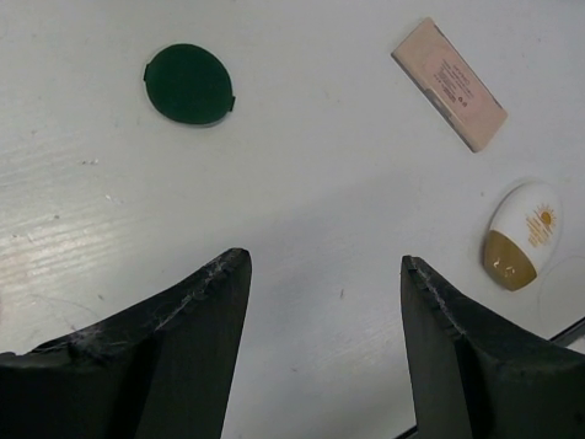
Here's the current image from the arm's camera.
Query: Suppose a grasp at the current spot misses the dark green compact located at (189, 85). Seen from the camera, which side of the dark green compact located at (189, 85) did the empty grasp land on, left or right?
Result: right
Query: To measure how far the pink flat palette located at (449, 102) is from the gripper, holding the tape's zero end at the gripper, which way would the tape run as seen from the camera, right or left?
Result: right
Query: Which border of the frame, left or right, lies furthest from the dark green compact located at (189, 85)?
Result: right
